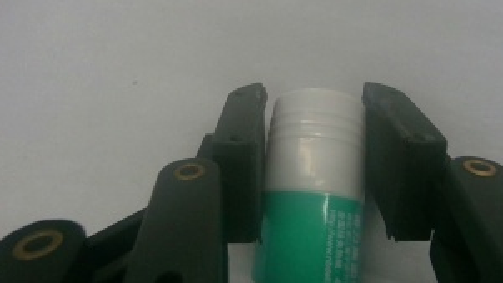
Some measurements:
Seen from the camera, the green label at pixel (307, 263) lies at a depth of 7.5 cm.
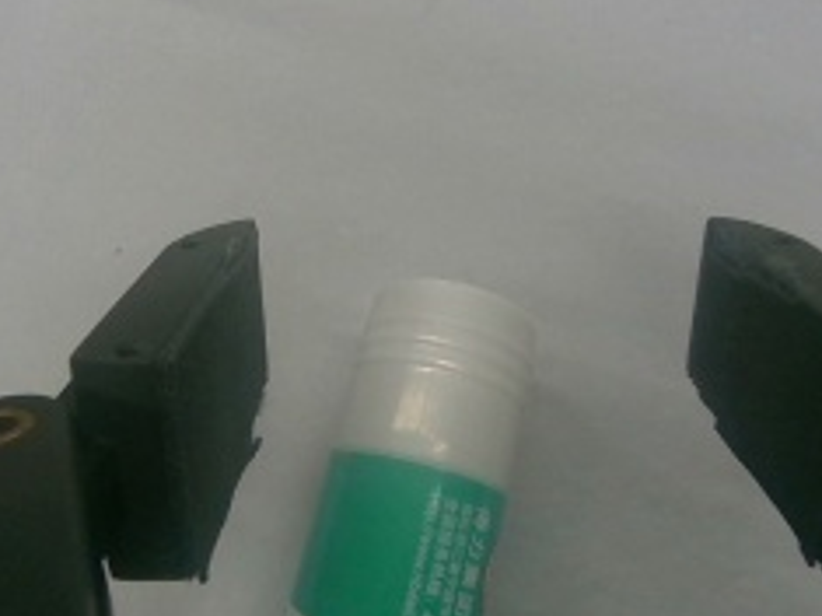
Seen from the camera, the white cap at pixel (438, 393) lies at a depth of 10.2 cm.
